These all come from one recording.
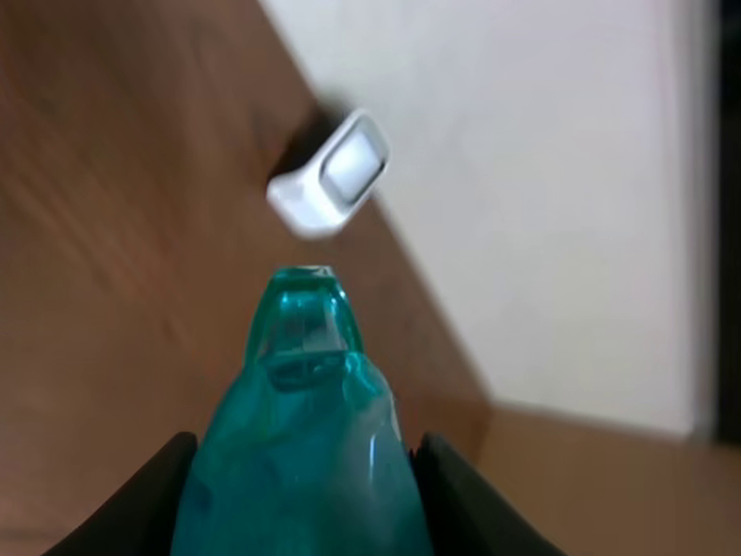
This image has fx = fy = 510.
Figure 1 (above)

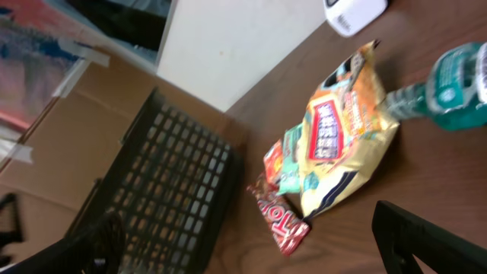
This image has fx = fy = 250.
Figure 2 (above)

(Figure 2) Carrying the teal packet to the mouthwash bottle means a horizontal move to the right in the frame.
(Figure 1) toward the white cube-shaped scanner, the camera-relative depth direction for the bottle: farther
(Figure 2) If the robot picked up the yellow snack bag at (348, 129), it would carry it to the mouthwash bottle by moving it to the right in the frame.
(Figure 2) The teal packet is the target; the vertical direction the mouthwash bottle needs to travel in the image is down.
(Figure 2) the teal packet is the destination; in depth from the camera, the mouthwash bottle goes farther
